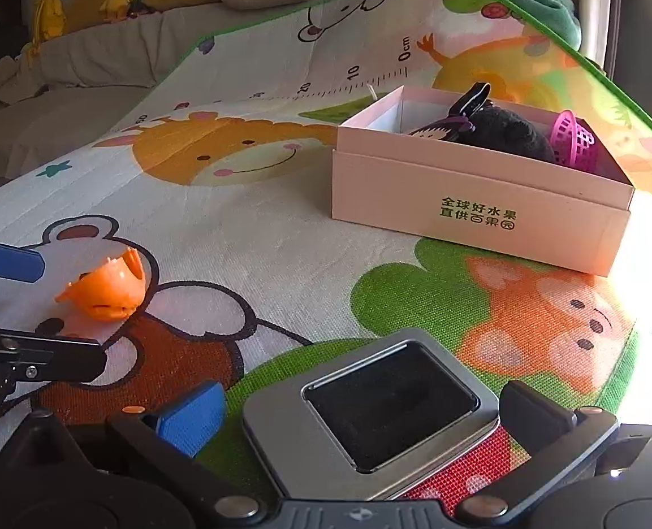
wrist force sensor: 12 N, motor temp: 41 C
[request] does the pink box at column 474, row 207 sit closer to the lens than pixel column 210, row 48 does
[reply] Yep
[request] Which is closer: pixel column 320, row 276, the metal tin at column 384, row 405?
[reply] Should be the metal tin at column 384, row 405.
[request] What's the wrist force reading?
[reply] It reads 12 N.
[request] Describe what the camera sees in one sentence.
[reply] A gripper is over a colorful cartoon animal mat with a grey tin with a dark window, a small orange toy, and a pink box holding a black fuzzy item and a pink perforated one.
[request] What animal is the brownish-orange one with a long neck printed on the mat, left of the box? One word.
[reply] Giraffe
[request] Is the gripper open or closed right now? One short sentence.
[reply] The gripper is open.
[request] How far does the camera sit from the pink basket at column 573, row 139 in centimetres?
[reply] Roughly 27.9 cm from the viewpoint.
